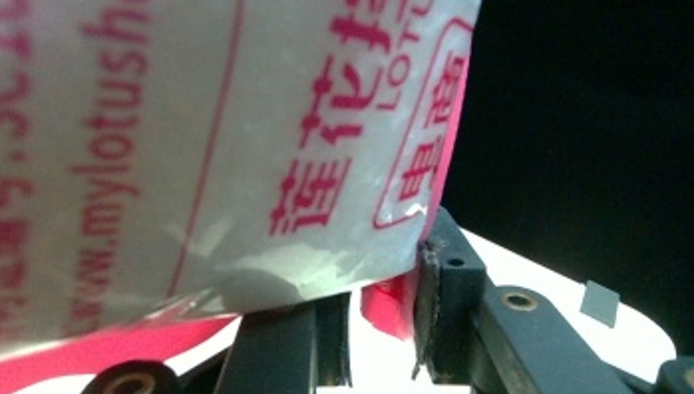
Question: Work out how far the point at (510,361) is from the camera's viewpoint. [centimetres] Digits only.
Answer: 6.2

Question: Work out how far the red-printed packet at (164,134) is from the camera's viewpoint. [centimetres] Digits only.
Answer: 4.2

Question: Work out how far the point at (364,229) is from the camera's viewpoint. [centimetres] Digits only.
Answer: 6.6

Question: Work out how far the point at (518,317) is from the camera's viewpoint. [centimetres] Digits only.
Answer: 6.8

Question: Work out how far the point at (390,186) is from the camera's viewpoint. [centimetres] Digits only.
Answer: 6.4

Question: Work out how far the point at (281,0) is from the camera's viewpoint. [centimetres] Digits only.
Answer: 4.2

